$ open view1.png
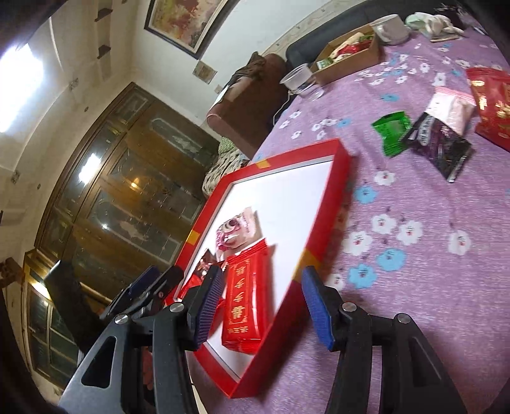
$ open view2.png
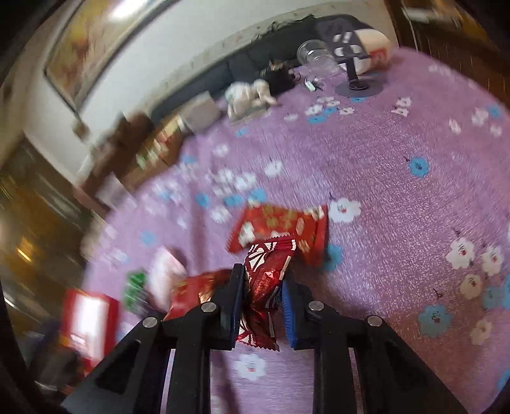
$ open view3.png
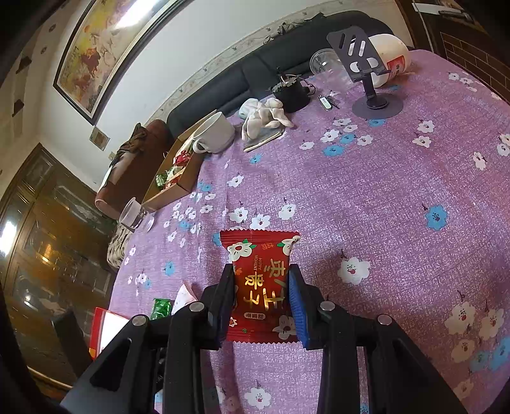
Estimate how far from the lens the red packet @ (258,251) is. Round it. approximately 12 centimetres
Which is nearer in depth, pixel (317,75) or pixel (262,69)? pixel (317,75)
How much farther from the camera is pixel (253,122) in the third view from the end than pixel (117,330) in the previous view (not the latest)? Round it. 110 centimetres
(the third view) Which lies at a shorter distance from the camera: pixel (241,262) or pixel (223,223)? pixel (241,262)
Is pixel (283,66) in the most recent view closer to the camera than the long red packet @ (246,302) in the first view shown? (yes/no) no
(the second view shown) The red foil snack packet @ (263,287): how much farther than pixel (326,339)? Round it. approximately 4 centimetres
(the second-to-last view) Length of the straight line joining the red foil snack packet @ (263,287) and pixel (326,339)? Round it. approximately 5 centimetres
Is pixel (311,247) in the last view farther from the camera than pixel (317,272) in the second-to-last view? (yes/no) yes
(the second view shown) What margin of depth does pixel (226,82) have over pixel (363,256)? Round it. approximately 96 centimetres
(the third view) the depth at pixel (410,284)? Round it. approximately 11 centimetres
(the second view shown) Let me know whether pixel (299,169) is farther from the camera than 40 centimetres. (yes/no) no
